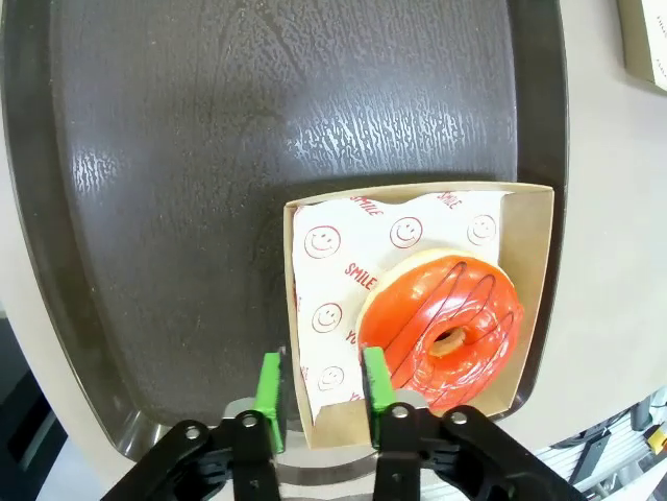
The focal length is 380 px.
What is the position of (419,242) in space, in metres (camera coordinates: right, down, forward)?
(0.040, -0.006, 0.170)

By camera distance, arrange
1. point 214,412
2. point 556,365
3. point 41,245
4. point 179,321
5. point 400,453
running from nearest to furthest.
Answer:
1. point 400,453
2. point 41,245
3. point 179,321
4. point 214,412
5. point 556,365

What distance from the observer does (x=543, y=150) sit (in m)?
0.178

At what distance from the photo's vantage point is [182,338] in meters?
0.204

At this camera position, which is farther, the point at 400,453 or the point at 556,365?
the point at 556,365

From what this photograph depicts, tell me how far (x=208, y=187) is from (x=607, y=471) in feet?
3.374

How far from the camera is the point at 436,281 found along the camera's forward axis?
16.3 cm

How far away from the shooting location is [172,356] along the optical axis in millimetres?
208

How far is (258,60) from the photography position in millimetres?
160

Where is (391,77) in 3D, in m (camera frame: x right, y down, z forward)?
(0.029, -0.087, 0.170)

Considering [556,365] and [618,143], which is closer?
[618,143]

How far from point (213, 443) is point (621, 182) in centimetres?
28.8

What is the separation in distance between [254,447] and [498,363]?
0.148 meters

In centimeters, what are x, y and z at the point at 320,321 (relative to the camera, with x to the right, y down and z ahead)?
(-0.6, 3.0, 17.0)

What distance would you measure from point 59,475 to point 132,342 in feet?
4.974

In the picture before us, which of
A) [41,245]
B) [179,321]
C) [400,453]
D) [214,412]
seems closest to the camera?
[400,453]

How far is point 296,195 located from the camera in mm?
184

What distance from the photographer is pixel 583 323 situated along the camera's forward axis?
0.809 ft

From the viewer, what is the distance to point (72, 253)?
0.176 metres

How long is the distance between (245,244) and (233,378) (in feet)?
0.283

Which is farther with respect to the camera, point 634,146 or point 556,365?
point 556,365

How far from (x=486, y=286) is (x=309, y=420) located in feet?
0.381

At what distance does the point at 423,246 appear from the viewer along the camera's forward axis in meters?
0.171
